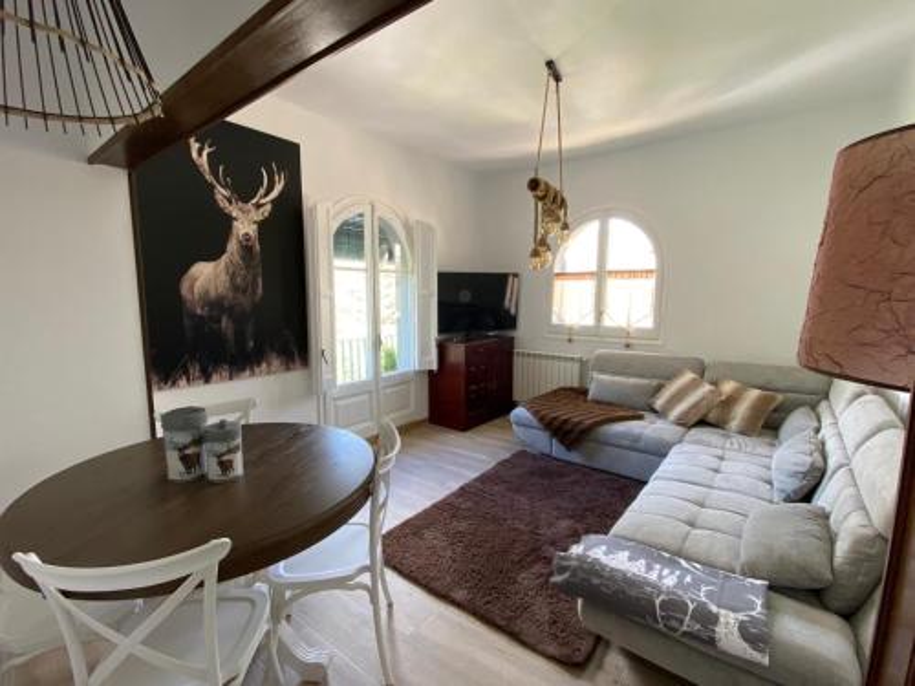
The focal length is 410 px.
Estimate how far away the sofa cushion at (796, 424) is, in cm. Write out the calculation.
Edges: (777, 434), (819, 421)
Physical span ≈ 28.8 cm
Apparent span = √((819 - 777)² + (434 - 421)²) = 44 px
Distance = focal length · physical span / apparent span = 410 · 28.8 / 44 = 268.4 cm
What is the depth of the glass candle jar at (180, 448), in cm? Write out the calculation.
Edges: (182, 407), (190, 480)
Physical span ≈ 24.5 cm
Apparent span = √((190 - 182)² + (480 - 407)²) = 73 px
Distance = focal length · physical span / apparent span = 410 · 24.5 / 73 = 137.6 cm
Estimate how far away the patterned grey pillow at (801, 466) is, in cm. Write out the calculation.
Edges: (798, 433), (798, 502)
Physical span ≈ 33.4 cm
Apparent span = 502 - 433 = 69 px
Distance = focal length · physical span / apparent span = 410 · 33.4 / 69 = 198.5 cm
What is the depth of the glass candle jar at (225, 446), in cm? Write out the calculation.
Edges: (220, 419), (223, 481)
Physical span ≈ 20.9 cm
Apparent span = √((223 - 220)² + (481 - 419)²) = 62 px
Distance = focal length · physical span / apparent span = 410 · 20.9 / 62 = 138.2 cm
